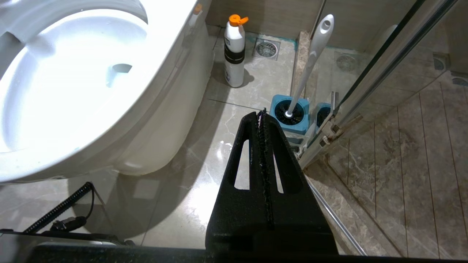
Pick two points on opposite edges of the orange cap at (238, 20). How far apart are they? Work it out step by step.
Actual span ≈ 5.0 cm
Edges: (229, 20), (248, 20)
Span in pixels = 248 − 229 = 19 px
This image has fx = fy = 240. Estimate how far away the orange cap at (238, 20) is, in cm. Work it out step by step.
Depth = focal length × actual span ÷ span in pixels = 240 × 5.0 ÷ 19 = 63.2 cm
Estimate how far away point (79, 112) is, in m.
0.504
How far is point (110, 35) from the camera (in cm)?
55.2
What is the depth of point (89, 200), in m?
0.674
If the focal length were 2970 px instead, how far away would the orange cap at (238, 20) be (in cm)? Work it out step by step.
Depth = focal length × actual span ÷ span in pixels = 2970 × 5.0 ÷ 19 = 781.6 cm
